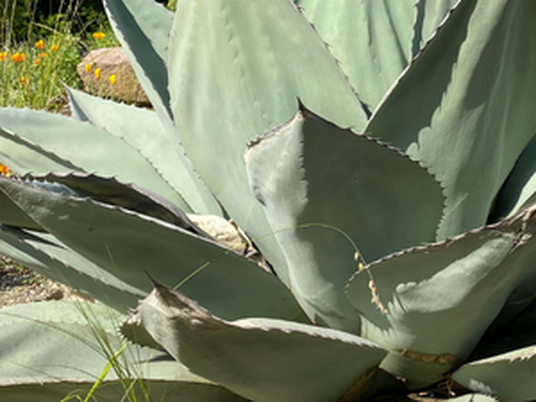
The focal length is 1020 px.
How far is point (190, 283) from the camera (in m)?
1.199
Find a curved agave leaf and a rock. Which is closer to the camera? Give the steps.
Curved agave leaf: pixel (243, 74), depth ≈ 122.0 cm
Rock: pixel (109, 70), depth ≈ 352.4 cm
Comparison: 122.0 < 352.4
Closer to the camera: curved agave leaf
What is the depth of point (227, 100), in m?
1.228
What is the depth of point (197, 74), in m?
1.232
